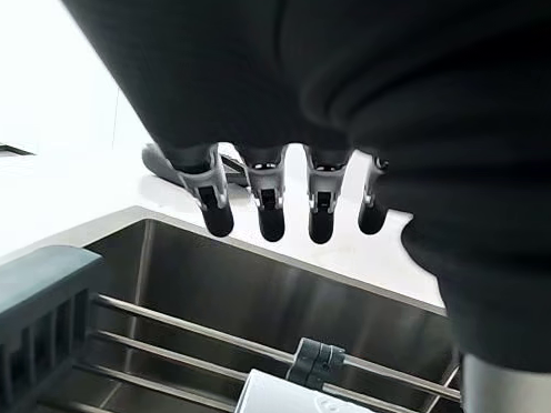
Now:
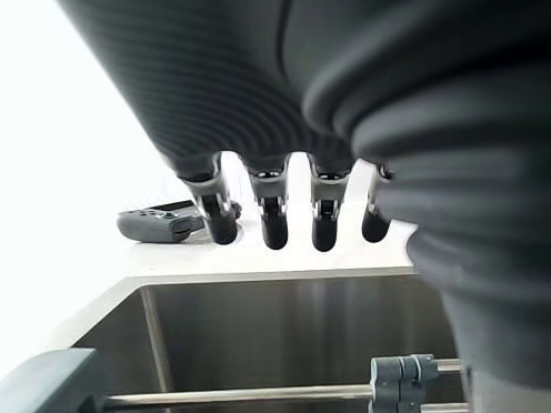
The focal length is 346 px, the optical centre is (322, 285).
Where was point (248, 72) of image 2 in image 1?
on the gripper
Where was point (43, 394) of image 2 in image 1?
[59, 276]
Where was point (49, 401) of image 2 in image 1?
[62, 282]
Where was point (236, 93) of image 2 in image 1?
on the gripper
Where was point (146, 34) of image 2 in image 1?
on the gripper
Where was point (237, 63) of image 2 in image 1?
on the gripper
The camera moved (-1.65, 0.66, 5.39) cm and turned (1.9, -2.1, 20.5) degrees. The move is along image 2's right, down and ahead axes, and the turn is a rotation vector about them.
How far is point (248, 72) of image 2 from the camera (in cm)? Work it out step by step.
Match in image 1: it moves with the camera, so can't triangulate
Depth by eye ≈ 6.6 cm
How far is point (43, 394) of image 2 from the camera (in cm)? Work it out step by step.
Match in image 1: (59, 276)
Lens distortion: small
With the camera's turn undone = (59, 276) rotated by (-1.9, 2.1, -20.5) degrees = (92, 376)
Shift in x = 92 - 43 = 49 px
Pixels from centre = 92 - 322 = -230 px
Depth = (focal length * move right - pixels from centre * move ahead) / shift = (346 * (-1.65) - (-230) * 5.39) / 49 = (-570.9 - (-1239.7)) / 49 = 668.8 / 49 = 13.6 cm
